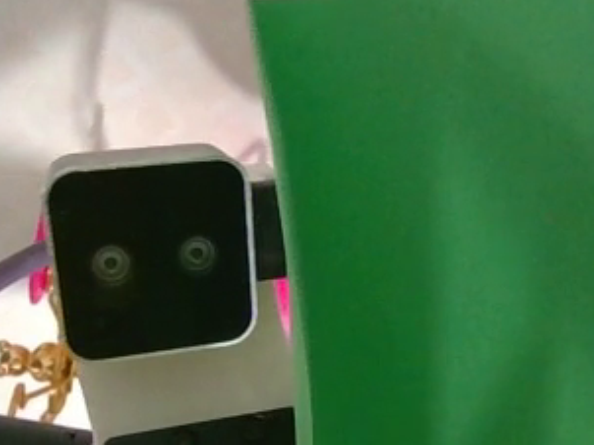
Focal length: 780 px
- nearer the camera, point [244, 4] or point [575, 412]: point [575, 412]
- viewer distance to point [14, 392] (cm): 61
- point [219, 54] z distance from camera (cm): 62
